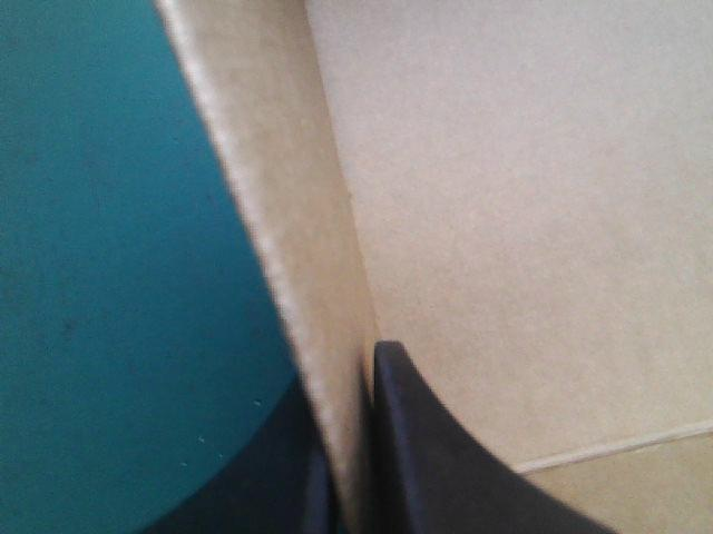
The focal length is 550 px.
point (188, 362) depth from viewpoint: 24.6 cm
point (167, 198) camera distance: 24.7 cm
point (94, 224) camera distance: 25.0 cm
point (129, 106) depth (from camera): 25.0 cm
